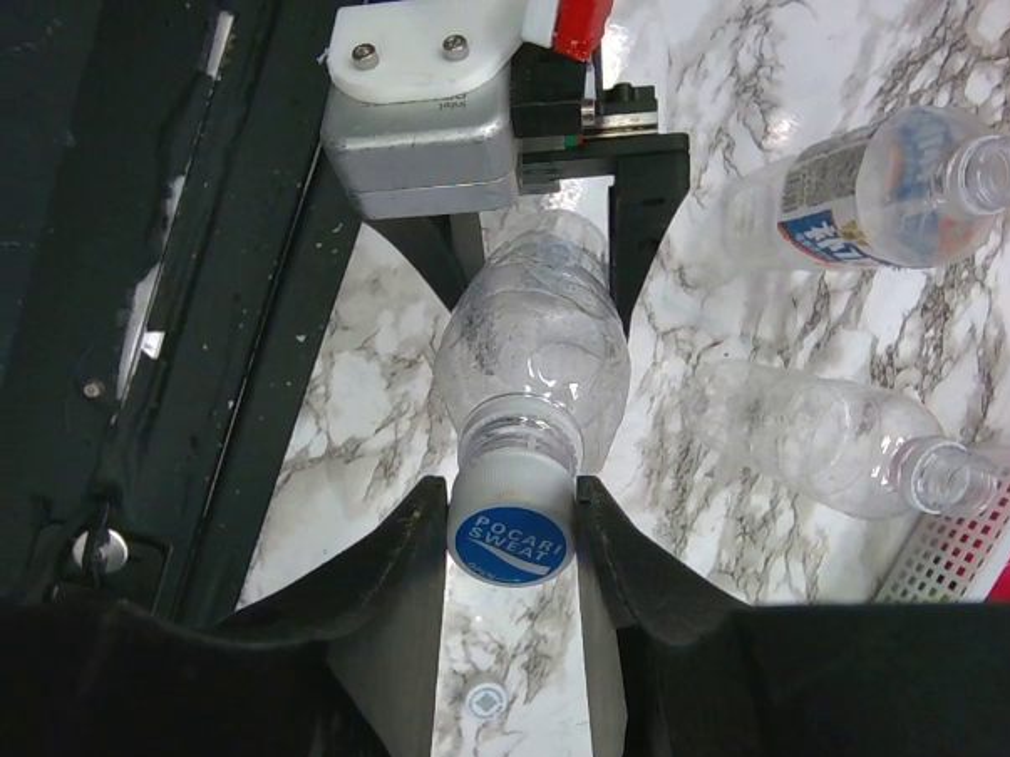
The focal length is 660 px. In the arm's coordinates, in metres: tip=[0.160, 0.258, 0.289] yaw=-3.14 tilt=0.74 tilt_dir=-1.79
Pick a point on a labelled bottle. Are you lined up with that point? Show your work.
Labelled bottle: at (533, 352)
Going straight down, the gripper lands at: (513, 492)
Gap right in the image ≈ 0.012 m
Gap up in the image ≈ 0.029 m
Image right, in the arm's axes = (cos(yaw), sin(yaw)) = (cos(-3.14), sin(-3.14)) = (-1.000, -0.002)
Image up, in the arm's axes = (-sin(yaw), cos(yaw)) = (0.002, -1.000)
Move = gap right × image right + gap up × image up = 0.012 × (-1.000, -0.002) + 0.029 × (0.002, -1.000) = (-0.012, -0.029) m
Goal = tip + move = (0.160, 0.258) + (-0.012, -0.029) = (0.148, 0.229) m
Length of the move = √((-0.012)² + (-0.029)²) = 0.031 m
Lined up (within 0.02 m)? 0.031 ≥ 0.02, so no
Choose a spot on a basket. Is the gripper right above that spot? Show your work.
Basket: at (950, 561)
Going straight down, the gripper lands at: (513, 492)
Gap right in the image ≈ 0.327 m
Gap up in the image ≈ -0.131 m
Image right, in the arm's axes = (cos(yaw), sin(yaw)) = (cos(-3.14), sin(-3.14)) = (-1.000, -0.002)
Image up, in the arm's axes = (-sin(yaw), cos(yaw)) = (0.002, -1.000)
Move = gap right × image right + gap up × image up = 0.327 × (-1.000, -0.002) + (-0.131) × (0.002, -1.000) = (-0.327, 0.130) m
Goal = tip + move = (0.160, 0.258) + (-0.327, 0.130) = (-0.167, 0.388) m
Length of the move = √((-0.327)² + 0.130²) = 0.352 m
Lined up (within 0.02 m)? 0.352 ≥ 0.02, so no
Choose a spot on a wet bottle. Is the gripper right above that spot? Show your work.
Wet bottle: at (910, 191)
Going straight down, the gripper lands at: (513, 492)
Gap right in the image ≈ 0.190 m
Gap up in the image ≈ 0.089 m
Image right, in the arm's axes = (cos(yaw), sin(yaw)) = (cos(-3.14), sin(-3.14)) = (-1.000, -0.002)
Image up, in the arm's axes = (-sin(yaw), cos(yaw)) = (0.002, -1.000)
Move = gap right × image right + gap up × image up = 0.190 × (-1.000, -0.002) + 0.089 × (0.002, -1.000) = (-0.190, -0.089) m
Goal = tip + move = (0.160, 0.258) + (-0.190, -0.089) = (-0.030, 0.169) m
Length of the move = √((-0.190)² + (-0.089)²) = 0.210 m
Lined up (within 0.02 m)? 0.210 ≥ 0.02, so no
